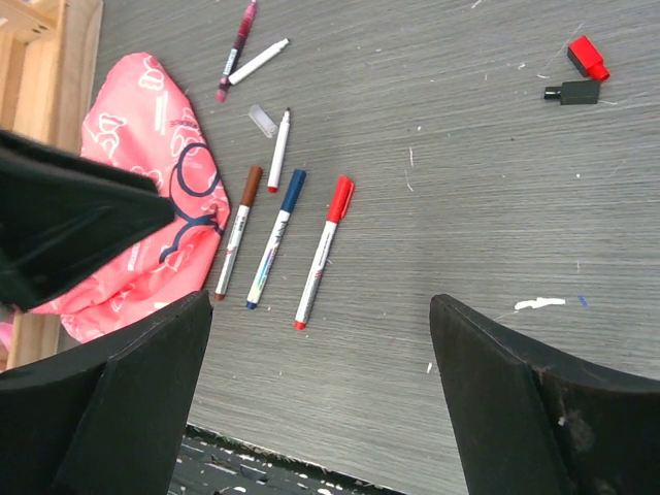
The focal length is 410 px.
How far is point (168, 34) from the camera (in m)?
0.527
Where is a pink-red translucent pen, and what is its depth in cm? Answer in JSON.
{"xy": [221, 95], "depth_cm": 45.4}
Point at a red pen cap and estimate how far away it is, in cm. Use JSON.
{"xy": [344, 186], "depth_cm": 35.5}
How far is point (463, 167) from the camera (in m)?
0.316
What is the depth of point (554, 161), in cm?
28.6
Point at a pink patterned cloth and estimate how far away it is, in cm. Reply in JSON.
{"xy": [140, 128], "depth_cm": 46.9}
